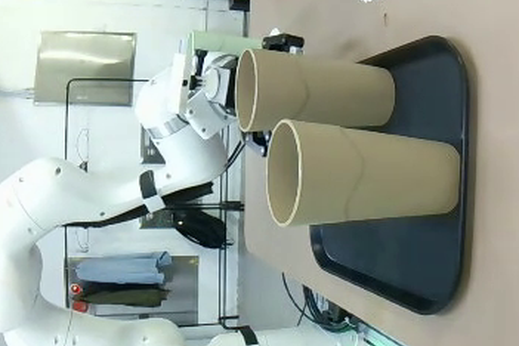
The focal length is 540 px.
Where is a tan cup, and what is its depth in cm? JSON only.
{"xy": [331, 173], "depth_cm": 39.8}
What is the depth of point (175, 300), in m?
4.168
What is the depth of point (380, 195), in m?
0.426
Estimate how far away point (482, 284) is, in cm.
43.3
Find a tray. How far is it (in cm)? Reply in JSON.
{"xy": [407, 260], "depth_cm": 54.3}
